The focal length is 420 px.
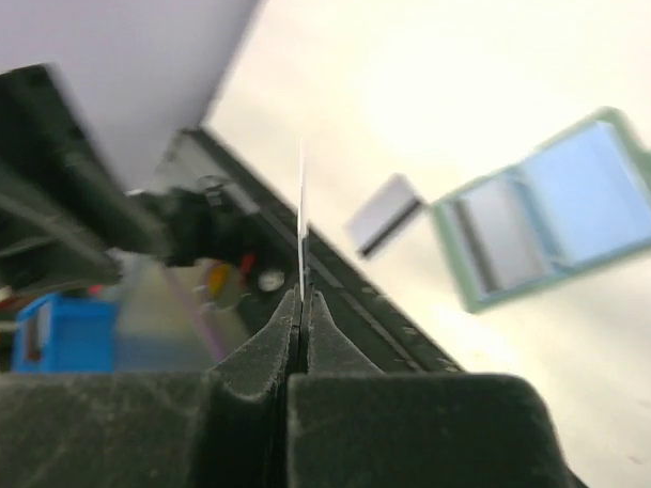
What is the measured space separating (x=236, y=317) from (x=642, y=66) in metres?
0.479

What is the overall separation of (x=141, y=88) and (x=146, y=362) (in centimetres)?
44.4

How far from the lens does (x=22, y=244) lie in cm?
19.5

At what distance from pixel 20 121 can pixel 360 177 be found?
1.011 feet

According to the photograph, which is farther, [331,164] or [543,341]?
[331,164]

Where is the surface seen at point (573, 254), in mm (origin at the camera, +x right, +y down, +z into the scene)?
(177, 8, 299)

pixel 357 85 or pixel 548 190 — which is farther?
pixel 357 85

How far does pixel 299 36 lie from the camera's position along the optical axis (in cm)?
55.6

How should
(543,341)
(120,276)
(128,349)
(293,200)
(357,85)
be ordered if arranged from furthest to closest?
1. (128,349)
2. (293,200)
3. (357,85)
4. (543,341)
5. (120,276)

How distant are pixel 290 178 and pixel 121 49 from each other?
34.5 cm

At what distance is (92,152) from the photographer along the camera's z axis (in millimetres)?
206

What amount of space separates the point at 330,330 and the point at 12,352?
2.833 metres

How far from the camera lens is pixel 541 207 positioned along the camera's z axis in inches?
12.52

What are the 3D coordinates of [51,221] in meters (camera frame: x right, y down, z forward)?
(-0.115, -0.009, 0.173)

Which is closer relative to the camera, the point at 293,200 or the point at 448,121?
the point at 448,121

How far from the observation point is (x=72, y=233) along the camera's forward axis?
6.77 inches

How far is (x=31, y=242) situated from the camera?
0.192m

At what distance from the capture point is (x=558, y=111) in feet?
1.077

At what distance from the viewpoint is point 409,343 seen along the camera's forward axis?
0.383 metres

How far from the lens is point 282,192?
0.528m

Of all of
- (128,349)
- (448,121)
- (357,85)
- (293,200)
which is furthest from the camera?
(128,349)

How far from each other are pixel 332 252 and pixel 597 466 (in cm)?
28.8

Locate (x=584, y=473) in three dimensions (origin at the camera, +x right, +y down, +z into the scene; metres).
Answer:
(0.175, 0.156, 0.282)
